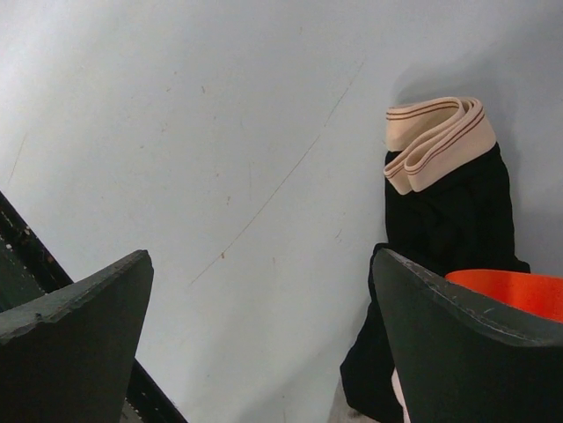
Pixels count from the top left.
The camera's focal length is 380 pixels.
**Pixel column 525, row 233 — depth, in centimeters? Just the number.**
30

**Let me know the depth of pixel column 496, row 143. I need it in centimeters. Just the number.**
29

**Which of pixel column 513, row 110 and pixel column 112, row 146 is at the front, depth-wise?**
pixel column 513, row 110

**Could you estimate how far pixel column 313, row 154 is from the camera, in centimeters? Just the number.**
34

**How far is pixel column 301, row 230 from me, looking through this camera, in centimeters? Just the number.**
34

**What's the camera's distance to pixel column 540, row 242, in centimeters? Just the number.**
30

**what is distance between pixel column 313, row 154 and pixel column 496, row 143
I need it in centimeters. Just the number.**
14

